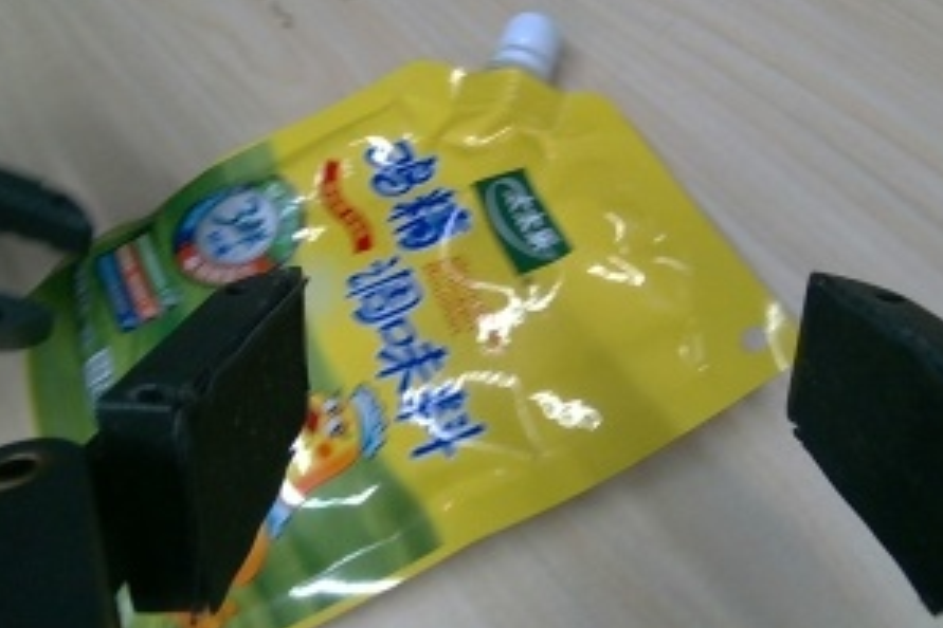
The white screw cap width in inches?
0.8 inches

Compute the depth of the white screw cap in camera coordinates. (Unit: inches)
8.9 inches

